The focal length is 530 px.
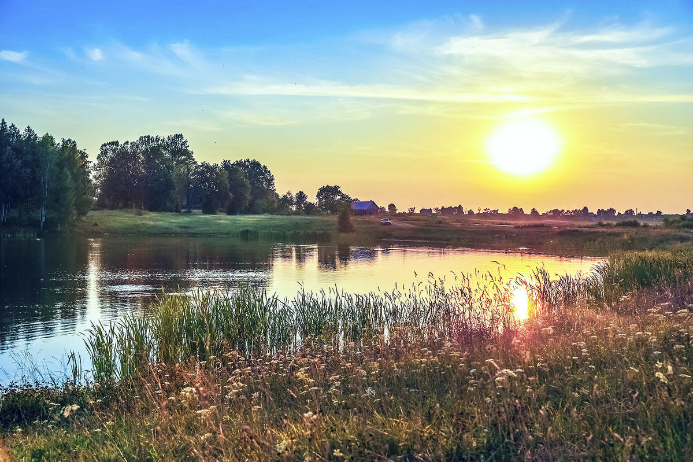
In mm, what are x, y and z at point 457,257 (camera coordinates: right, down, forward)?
(11655, 2740, 55754)

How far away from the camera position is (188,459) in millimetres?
5662

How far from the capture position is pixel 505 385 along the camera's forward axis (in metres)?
6.24

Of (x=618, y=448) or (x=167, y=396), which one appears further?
(x=167, y=396)

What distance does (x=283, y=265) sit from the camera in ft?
149

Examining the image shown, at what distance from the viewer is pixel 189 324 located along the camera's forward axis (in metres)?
14.3

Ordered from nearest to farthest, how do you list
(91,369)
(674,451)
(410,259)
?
(674,451) → (91,369) → (410,259)

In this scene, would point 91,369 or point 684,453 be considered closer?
point 684,453

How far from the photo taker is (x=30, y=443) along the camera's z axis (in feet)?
24.5

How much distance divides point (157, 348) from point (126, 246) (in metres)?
52.3

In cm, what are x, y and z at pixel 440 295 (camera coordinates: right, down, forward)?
(297, 204, 1686)

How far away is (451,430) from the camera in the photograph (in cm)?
536

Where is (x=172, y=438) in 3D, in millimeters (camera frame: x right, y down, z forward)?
(-2004, 2385, 6115)

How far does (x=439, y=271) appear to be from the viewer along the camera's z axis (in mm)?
41845

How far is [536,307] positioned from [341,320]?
6103mm

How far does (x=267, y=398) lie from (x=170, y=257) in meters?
46.2

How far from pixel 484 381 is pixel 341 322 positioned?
9379 mm

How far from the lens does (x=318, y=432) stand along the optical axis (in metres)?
5.49

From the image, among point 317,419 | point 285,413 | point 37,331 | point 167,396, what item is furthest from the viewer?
point 37,331

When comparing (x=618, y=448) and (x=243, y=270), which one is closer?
(x=618, y=448)

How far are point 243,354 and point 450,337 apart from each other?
5363 millimetres

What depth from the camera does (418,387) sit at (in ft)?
24.6

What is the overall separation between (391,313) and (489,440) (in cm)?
1086
